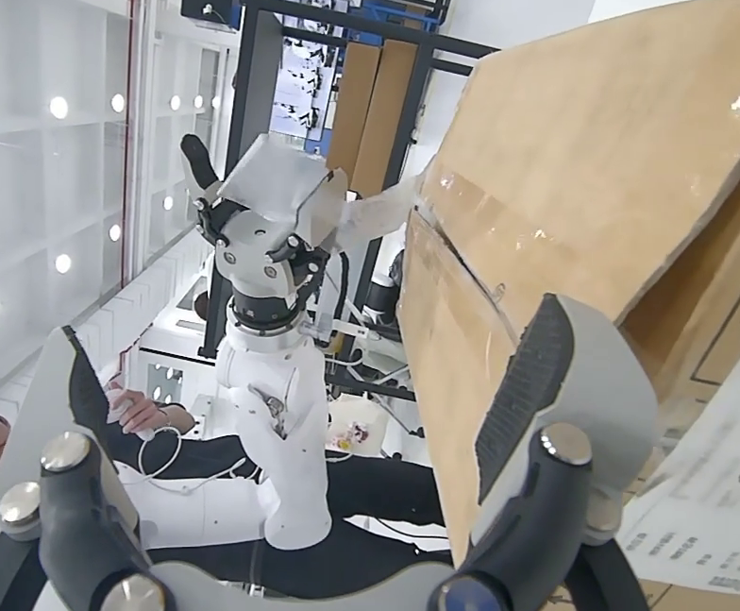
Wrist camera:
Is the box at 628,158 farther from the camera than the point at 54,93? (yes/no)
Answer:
No.
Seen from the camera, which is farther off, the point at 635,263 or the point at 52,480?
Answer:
The point at 635,263.
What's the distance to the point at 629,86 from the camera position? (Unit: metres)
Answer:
~0.161 meters.
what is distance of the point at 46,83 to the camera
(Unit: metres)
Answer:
~3.912 meters.
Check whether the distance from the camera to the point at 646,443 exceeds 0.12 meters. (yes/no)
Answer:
No.
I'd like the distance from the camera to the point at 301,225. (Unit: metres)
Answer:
~0.331 meters.
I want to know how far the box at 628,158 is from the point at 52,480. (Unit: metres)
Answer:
~0.176 meters.
